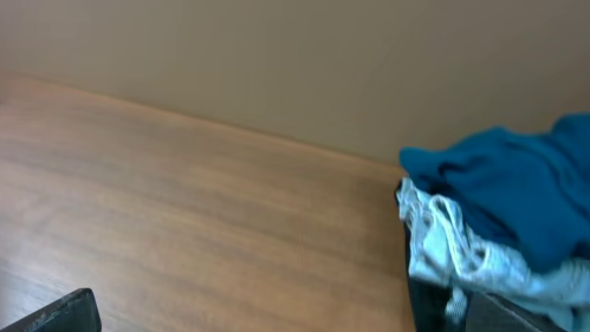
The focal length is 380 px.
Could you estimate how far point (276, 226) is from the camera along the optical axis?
0.464m

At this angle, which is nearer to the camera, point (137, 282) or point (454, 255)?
point (454, 255)

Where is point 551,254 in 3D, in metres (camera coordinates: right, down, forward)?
(0.205, 0.071, 0.304)

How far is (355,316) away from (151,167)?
34.6 centimetres

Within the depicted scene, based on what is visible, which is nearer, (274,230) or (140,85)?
(274,230)

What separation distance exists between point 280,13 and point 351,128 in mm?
198

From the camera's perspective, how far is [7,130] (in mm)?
588

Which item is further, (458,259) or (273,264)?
(273,264)

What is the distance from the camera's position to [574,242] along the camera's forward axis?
0.984 feet

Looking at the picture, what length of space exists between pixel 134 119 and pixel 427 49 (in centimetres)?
48.1

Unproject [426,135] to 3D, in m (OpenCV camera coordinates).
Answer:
(0.193, -0.045, 0.566)

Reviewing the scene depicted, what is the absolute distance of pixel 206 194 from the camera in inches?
19.76

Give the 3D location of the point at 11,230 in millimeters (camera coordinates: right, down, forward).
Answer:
(-312, 72, 414)

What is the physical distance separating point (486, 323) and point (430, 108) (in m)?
0.492

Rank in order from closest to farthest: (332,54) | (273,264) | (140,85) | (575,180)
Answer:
(575,180), (273,264), (332,54), (140,85)

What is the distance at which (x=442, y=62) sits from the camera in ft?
1.649

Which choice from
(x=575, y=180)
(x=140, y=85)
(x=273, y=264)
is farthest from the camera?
(x=140, y=85)

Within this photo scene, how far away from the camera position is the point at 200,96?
0.655 m

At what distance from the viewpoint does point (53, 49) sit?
700mm

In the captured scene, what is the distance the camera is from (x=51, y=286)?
14.16 inches

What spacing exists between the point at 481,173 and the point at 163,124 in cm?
49.6

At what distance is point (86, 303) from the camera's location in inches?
3.44

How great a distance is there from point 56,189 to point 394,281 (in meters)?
0.427
